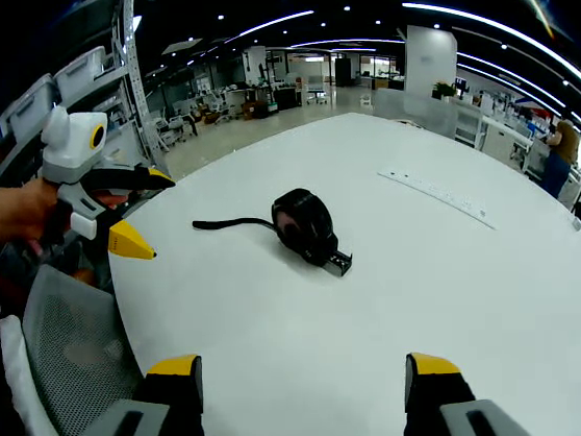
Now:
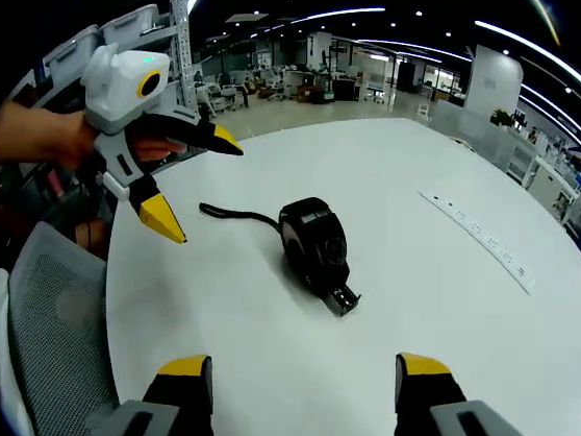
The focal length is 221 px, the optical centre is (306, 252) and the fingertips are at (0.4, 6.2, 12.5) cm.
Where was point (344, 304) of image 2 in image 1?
[342, 265]
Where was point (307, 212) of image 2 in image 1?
[296, 199]
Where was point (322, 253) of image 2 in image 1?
[316, 227]
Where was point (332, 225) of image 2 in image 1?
[317, 205]
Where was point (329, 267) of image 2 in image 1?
[323, 238]
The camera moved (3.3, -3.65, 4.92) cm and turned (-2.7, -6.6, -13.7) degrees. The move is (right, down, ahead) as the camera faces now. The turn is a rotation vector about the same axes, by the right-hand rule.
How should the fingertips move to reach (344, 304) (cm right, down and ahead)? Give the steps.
In image 1: (342, 265)
Lens distortion: small
With the camera's turn undone = (342, 265) rotated by (2.7, 6.6, 13.7) degrees = (365, 266)
Shift in y = 266 - 304 = -38 px
Pixels from centre = 266 - 252 = 14 px
Depth = (focal length * move down - pixels from centre * move ahead) / shift = (221 * (-3.65) - 14 * 4.92) / (-38) = (-806.65 - 68.88) / (-38) = -875.53 / (-38) = 23.0 cm
Right of the camera = (x - centre x) * depth / focal length = (344 - 306) * 23.0 / 221 = 4.0 cm
Down from the camera = (y - centre y) * depth / focal length = (304 - 252) * 23.0 / 221 = 5.4 cm
From the fingertips = (right, down, depth) - fingertips = (4.0, 5.4, 23.0) - (0.4, 6.2, 12.5) = (3.6, -0.8, 10.5) cm
Is that point where the fingertips would close? no
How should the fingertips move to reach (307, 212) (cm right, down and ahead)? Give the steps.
In image 1: (296, 199)
Lens distortion: small
With the camera's turn undone = (296, 199) rotated by (2.7, 6.6, 13.7) degrees = (336, 190)
Shift in x = 336 - 307 = 29 px
Pixels from centre = 336 - 306 = 30 px
Depth = (focal length * move right - pixels from centre * move ahead) / shift = (221 * 3.3 - 30 * 4.92) / 29 = (729.3 - 147.6) / 29 = 581.7 / 29 = 20.1 cm
Right of the camera = (x - centre x) * depth / focal length = (307 - 306) * 20.1 / 221 = 0.1 cm
Down from the camera = (y - centre y) * depth / focal length = (212 - 252) * 20.1 / 221 = -3.6 cm
From the fingertips = (right, down, depth) - fingertips = (0.1, -3.6, 20.1) - (0.4, 6.2, 12.5) = (-0.3, -9.8, 7.6) cm
Is that point where the fingertips would close? no
